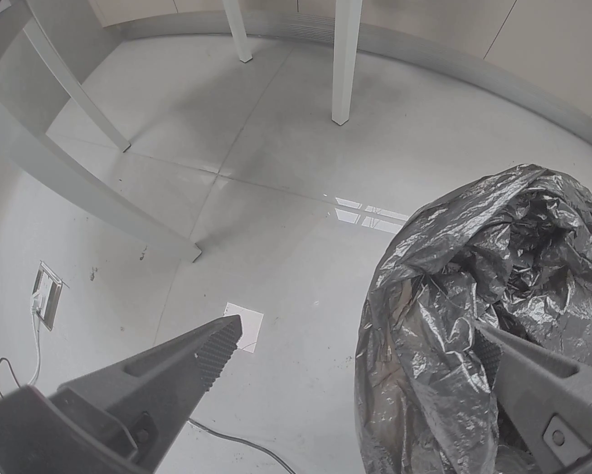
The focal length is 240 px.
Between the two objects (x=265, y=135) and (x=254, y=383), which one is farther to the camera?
(x=265, y=135)

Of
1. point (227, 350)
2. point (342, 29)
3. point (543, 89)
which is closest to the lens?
point (227, 350)

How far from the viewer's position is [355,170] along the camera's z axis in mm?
399

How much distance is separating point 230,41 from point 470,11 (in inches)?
25.20

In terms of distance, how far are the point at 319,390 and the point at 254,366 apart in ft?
0.323

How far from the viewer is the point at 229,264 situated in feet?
1.241

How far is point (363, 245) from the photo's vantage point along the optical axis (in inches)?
14.28

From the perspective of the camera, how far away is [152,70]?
1.811 ft

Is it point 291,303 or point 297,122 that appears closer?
point 291,303

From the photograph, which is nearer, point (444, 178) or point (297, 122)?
point (444, 178)

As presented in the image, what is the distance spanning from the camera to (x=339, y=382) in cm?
31.3

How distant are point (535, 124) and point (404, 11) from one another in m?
0.488

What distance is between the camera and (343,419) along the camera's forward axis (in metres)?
0.297

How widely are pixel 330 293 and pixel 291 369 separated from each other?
0.414 ft

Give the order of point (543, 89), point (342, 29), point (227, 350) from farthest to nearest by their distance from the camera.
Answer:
point (543, 89), point (342, 29), point (227, 350)

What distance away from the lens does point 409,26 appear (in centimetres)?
33.8

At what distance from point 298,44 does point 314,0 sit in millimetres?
163

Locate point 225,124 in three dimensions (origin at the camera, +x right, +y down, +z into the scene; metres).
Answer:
(-0.156, -0.231, 0.458)

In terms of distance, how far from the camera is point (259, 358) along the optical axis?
1.102 ft

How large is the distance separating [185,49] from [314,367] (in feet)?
2.862

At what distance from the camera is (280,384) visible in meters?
0.322

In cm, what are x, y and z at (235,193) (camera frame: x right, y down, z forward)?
(-10.9, -7.5, 41.1)

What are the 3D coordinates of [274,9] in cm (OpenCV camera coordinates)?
(-8.0, -53.0, 40.8)
